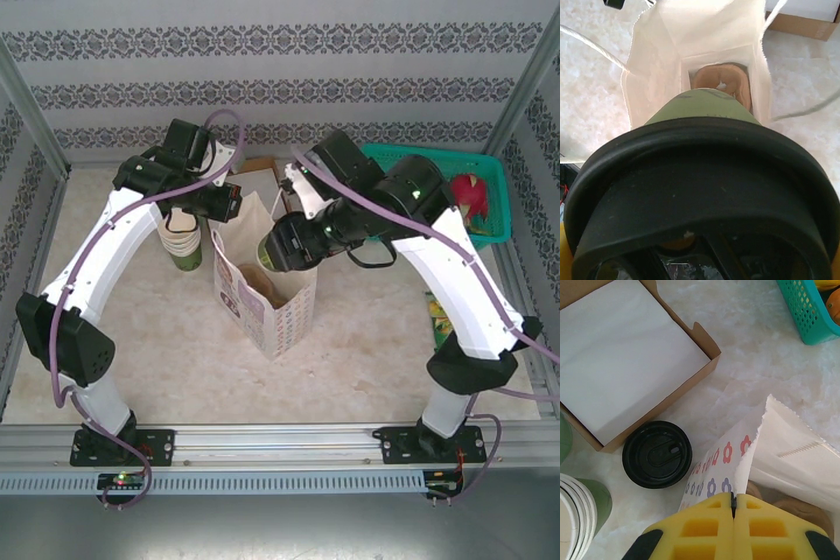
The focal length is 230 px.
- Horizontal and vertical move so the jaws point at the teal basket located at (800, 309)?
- 4.5 inches to the right, 2.9 inches up
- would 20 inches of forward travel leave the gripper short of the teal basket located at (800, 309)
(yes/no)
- no
